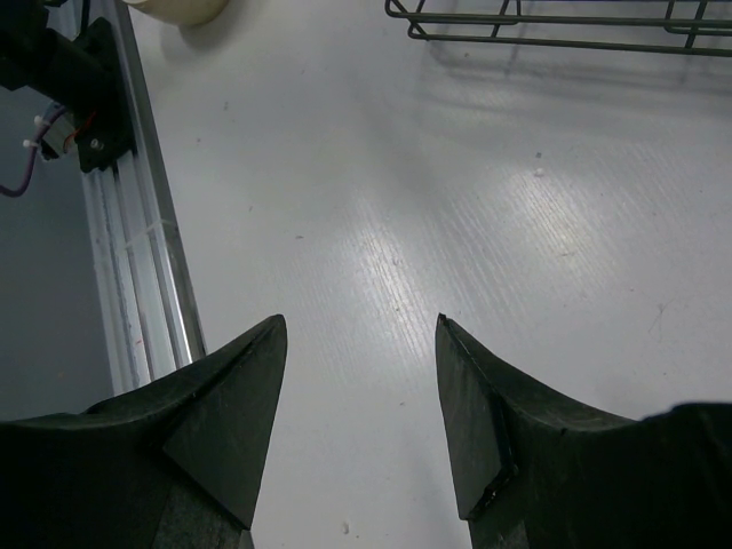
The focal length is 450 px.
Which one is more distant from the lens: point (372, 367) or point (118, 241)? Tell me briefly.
Looks like point (118, 241).
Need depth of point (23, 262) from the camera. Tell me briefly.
I'd say 487 millimeters.
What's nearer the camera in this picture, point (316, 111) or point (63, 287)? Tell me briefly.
The closer one is point (316, 111).
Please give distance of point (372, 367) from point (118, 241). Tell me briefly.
Straight line: 295 millimeters.
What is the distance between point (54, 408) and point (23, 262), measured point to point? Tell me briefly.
Looks like 178 millimeters.
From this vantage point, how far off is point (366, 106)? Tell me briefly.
About 346 millimeters from the camera.
